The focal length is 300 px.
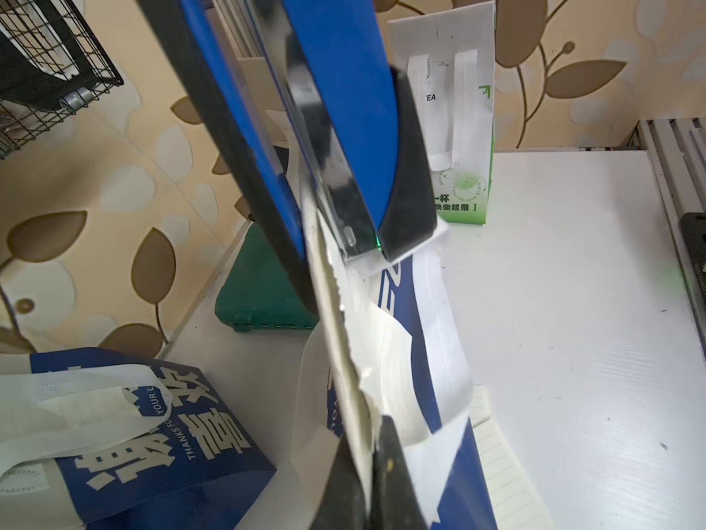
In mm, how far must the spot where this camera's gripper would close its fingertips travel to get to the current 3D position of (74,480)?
262

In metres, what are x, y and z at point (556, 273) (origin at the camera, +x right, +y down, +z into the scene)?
(0.277, 0.010, 0.385)

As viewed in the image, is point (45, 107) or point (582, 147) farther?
point (582, 147)

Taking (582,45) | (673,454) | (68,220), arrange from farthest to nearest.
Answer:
(582,45) → (68,220) → (673,454)

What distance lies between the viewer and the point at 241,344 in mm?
472

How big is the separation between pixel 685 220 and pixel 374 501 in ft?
1.757

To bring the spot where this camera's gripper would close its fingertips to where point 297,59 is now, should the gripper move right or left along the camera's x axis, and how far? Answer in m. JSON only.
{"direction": "left", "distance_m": 0.019}

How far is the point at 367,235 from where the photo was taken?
0.101 m

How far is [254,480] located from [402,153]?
36.4 centimetres

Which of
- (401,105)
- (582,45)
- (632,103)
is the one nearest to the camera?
(401,105)

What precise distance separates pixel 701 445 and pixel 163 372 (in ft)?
1.854

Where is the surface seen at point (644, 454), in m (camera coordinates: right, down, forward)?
(0.279, 0.169, 0.265)

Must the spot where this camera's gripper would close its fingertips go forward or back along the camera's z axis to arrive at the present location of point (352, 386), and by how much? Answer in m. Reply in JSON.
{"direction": "back", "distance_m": 0.019}

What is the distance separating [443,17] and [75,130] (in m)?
0.476

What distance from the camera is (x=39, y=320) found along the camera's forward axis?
1.294 feet

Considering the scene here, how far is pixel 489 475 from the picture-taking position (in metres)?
0.292

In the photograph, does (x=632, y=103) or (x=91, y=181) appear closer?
(x=91, y=181)

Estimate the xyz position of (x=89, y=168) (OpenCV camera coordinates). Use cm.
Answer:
(-35.8, -12.3, 42.4)

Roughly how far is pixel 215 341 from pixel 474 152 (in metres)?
0.472

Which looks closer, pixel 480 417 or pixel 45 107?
pixel 45 107

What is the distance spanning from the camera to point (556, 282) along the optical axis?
0.378 meters

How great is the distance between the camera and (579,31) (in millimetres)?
436

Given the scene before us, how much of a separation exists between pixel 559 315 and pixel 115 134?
2.137 ft

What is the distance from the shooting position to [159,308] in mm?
523

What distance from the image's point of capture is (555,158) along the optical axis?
49.5 centimetres

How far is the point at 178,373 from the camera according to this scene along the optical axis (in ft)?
1.280

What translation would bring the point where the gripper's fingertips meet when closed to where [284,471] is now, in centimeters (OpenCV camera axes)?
(-8.5, 17.9, 26.1)
